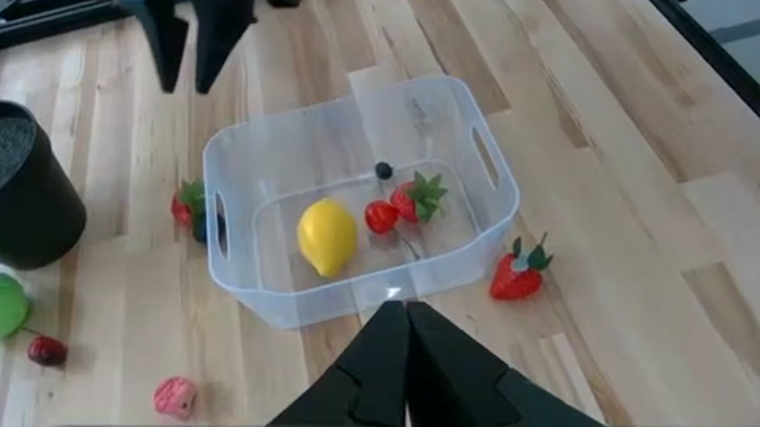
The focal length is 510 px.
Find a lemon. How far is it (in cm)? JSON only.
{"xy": [328, 235], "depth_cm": 35.8}
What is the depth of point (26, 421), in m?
0.35
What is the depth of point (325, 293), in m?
0.33
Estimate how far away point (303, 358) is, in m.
0.35
